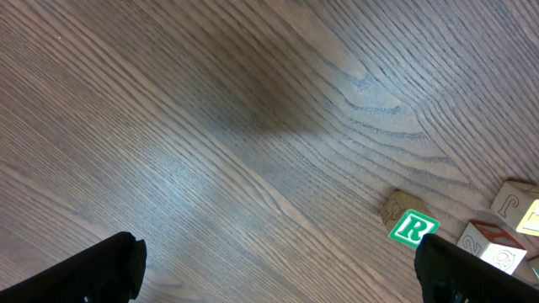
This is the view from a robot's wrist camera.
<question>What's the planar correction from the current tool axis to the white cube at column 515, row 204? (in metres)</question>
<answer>right by 0.192, then down by 0.058</answer>
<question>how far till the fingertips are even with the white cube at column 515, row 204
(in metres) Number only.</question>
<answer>0.102</answer>
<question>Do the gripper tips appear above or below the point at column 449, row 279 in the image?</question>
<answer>above</answer>
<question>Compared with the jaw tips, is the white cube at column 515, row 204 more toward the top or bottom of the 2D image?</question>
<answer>top</answer>
